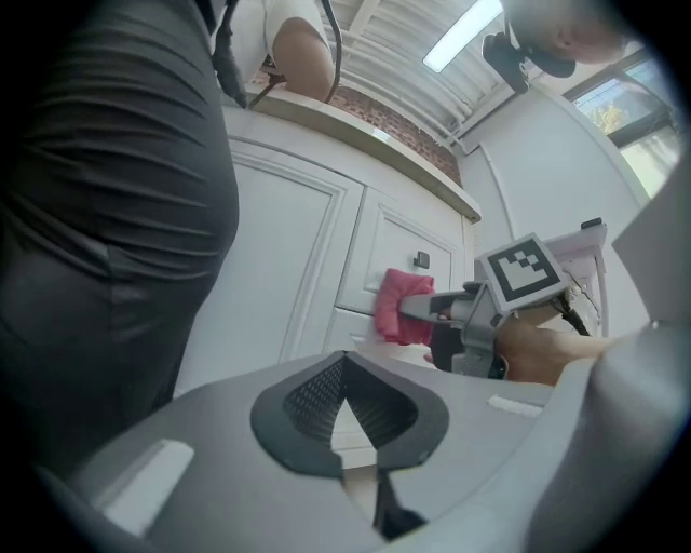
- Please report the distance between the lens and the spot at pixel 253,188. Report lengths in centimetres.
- 20.8 centimetres
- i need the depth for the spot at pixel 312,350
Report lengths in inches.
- 7.7 inches
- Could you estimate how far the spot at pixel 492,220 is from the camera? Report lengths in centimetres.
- 113.5 centimetres
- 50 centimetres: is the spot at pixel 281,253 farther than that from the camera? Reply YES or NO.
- NO
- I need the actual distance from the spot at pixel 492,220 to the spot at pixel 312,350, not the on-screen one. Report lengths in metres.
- 1.756 metres
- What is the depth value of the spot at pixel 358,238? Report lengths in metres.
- 0.249 metres
